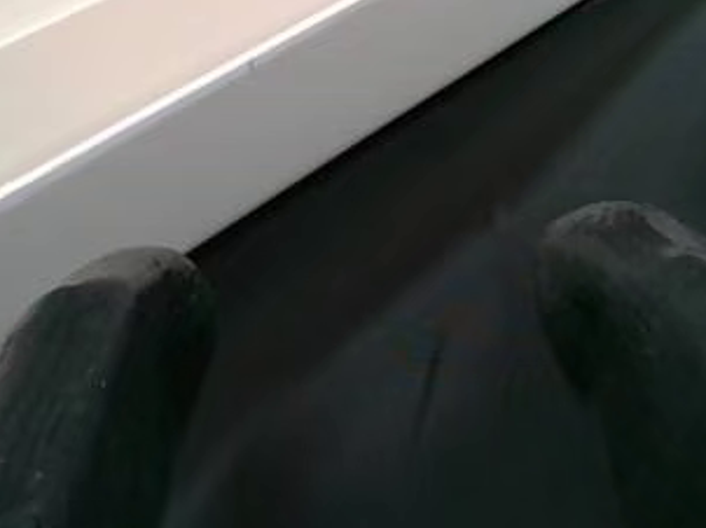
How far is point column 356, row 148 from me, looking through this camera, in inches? Roughly 7 in
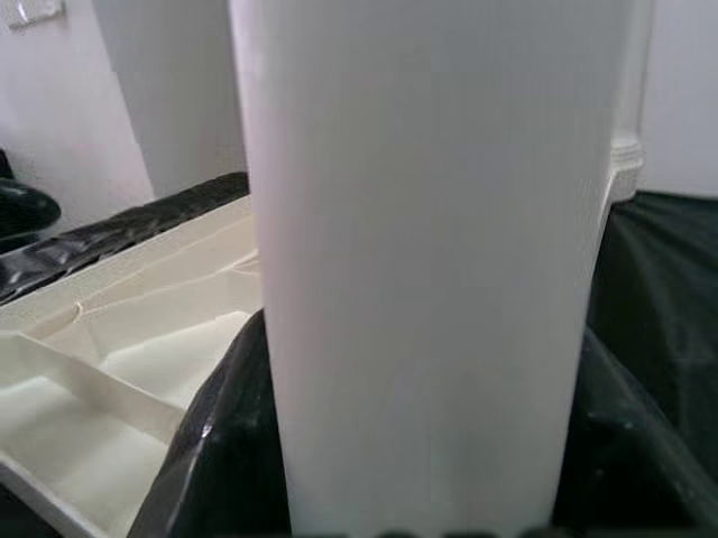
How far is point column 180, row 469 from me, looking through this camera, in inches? Roughly 2 in
